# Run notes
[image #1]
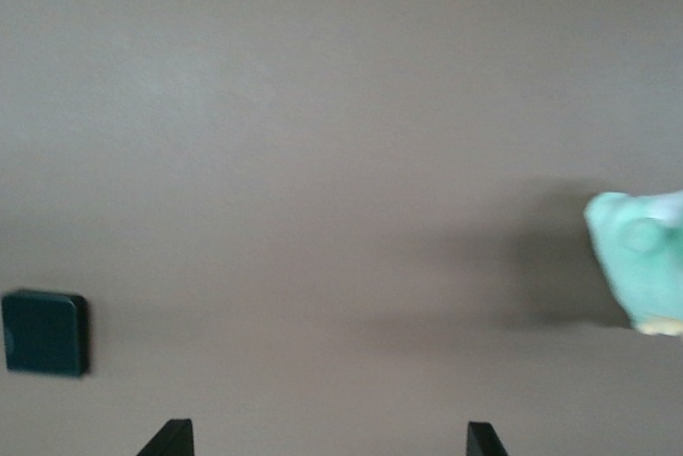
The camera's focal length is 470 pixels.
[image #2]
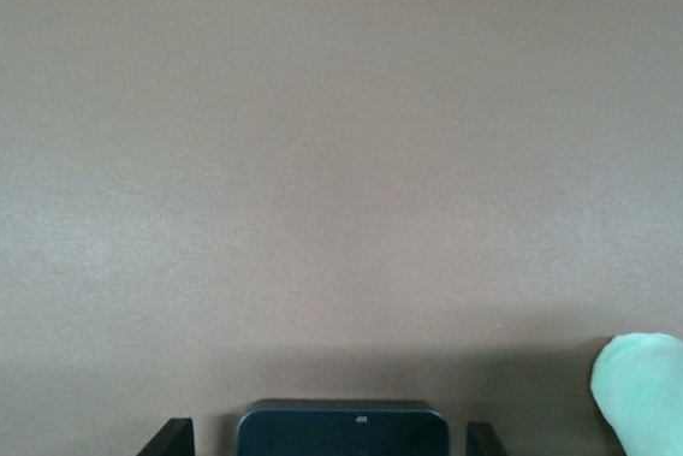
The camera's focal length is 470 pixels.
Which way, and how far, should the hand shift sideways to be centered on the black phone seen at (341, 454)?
right: 0.3cm
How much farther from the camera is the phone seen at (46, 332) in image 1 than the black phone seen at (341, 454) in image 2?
28.2cm
